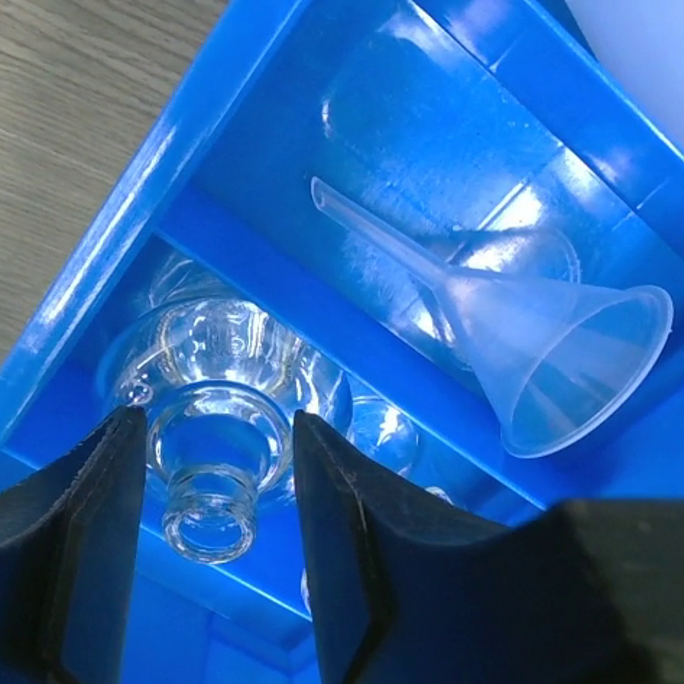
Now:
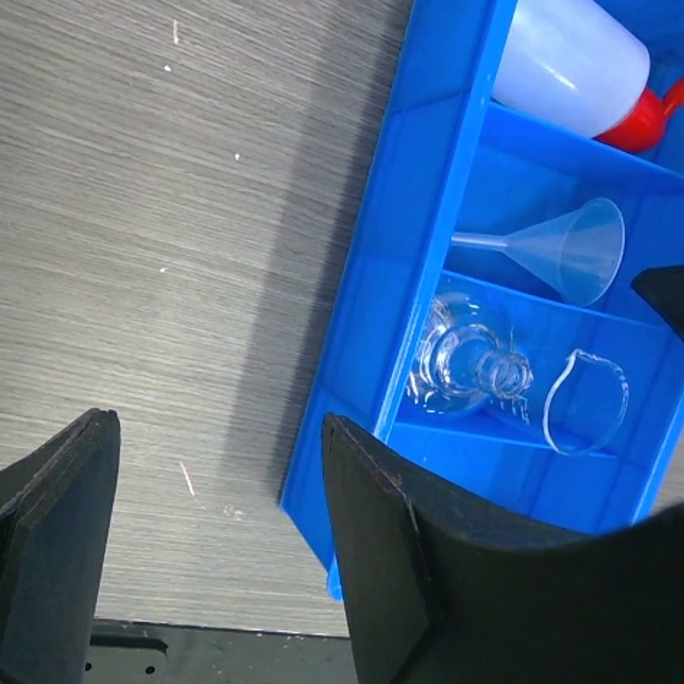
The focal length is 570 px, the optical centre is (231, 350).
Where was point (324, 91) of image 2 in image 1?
out of view
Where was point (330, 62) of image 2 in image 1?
out of view
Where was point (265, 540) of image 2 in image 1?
hidden
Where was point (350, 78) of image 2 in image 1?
out of view
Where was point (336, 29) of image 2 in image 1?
out of view
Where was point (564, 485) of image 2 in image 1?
out of view
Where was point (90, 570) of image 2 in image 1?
on the gripper
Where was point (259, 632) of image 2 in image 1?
out of view
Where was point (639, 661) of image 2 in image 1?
on the gripper
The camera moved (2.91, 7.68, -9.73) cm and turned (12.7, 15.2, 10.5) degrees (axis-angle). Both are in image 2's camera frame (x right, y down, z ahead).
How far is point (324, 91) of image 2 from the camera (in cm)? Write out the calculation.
Same point in image 1: out of view, so can't triangulate
Depth by eye ≈ 30.9 cm
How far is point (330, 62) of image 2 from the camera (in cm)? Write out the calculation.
Same point in image 1: out of view, so can't triangulate
Depth by eye ≈ 30.7 cm
